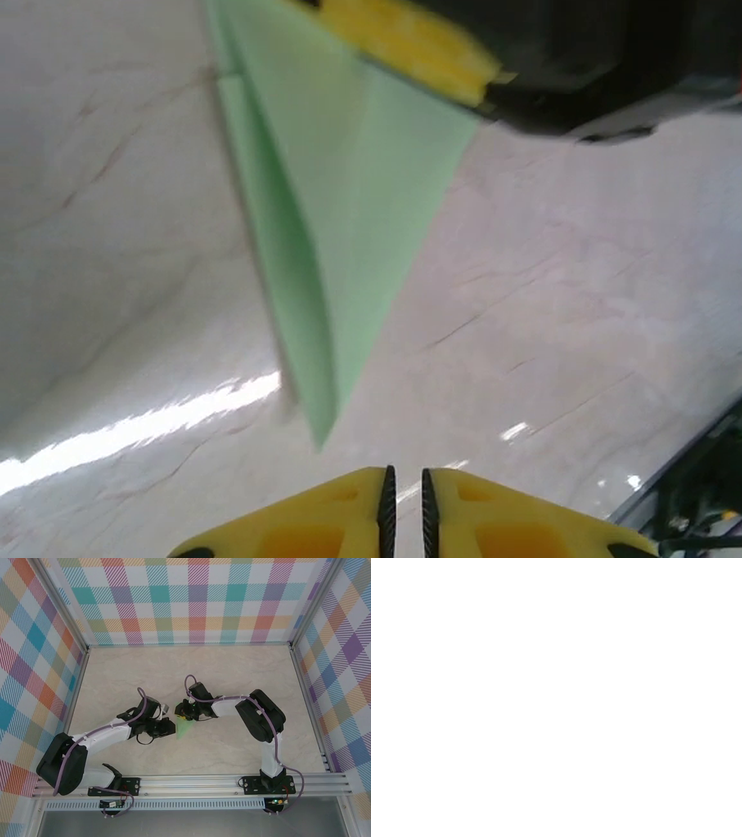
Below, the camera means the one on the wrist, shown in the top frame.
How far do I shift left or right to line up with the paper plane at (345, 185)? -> left by 0.017 meters
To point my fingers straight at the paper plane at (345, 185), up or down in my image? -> up
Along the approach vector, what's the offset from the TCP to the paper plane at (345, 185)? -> 0.071 meters
